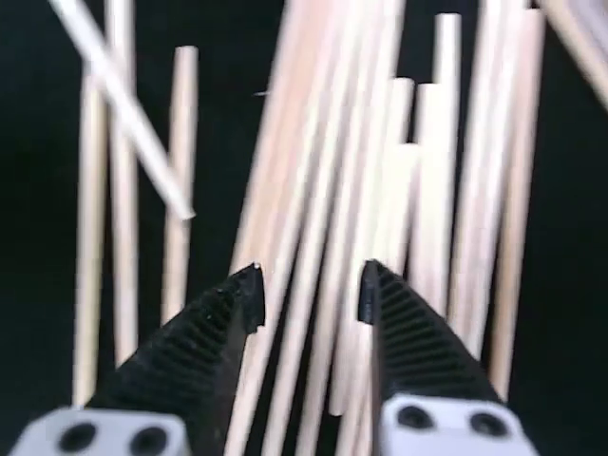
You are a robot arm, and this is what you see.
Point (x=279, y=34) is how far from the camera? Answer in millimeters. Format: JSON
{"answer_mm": 133}

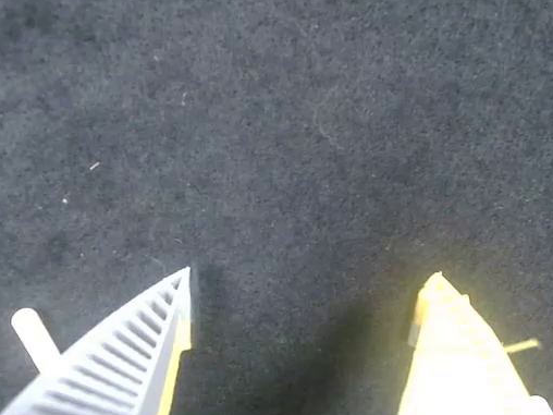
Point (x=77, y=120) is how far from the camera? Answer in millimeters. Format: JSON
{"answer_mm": 127}

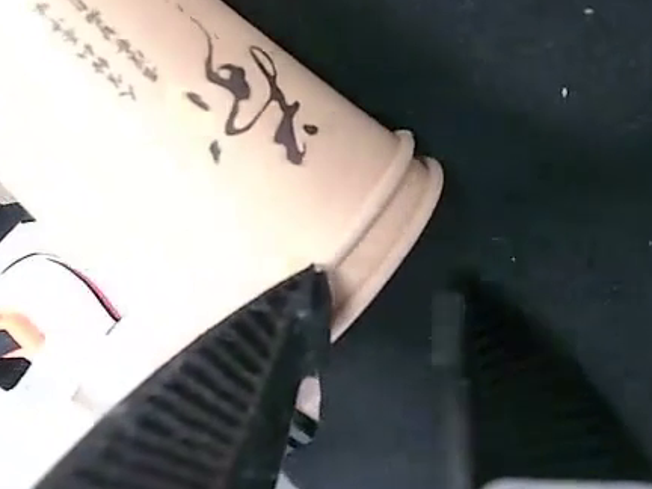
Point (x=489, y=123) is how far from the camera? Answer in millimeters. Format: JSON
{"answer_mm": 161}

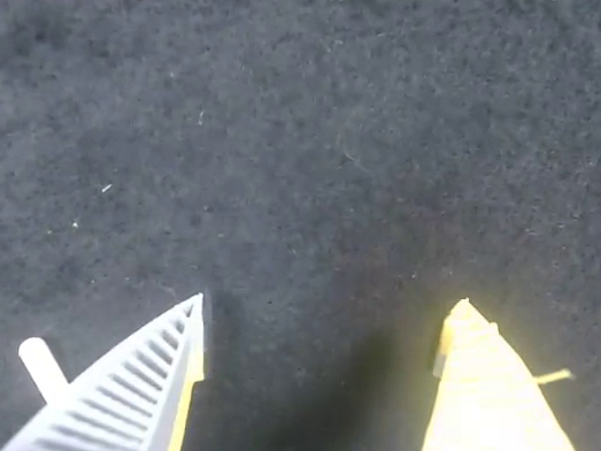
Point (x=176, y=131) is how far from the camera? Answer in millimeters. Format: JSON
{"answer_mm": 132}

